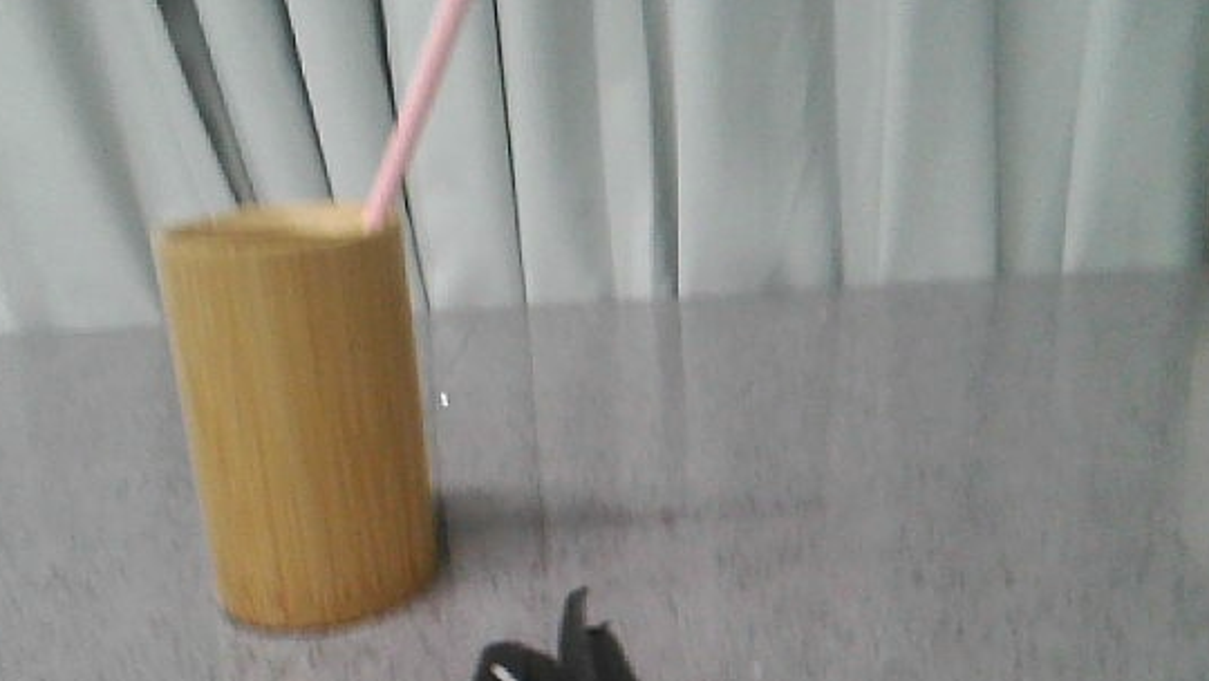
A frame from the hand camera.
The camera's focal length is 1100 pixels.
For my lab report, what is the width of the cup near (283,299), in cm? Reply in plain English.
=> The cup near (283,299) has a width of 7.8 cm.
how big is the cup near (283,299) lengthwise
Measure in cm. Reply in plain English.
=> Tip to tip, the cup near (283,299) measures about 15.3 cm.
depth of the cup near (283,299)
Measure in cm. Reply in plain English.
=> The distance from the camera to the cup near (283,299) is 33.9 cm.
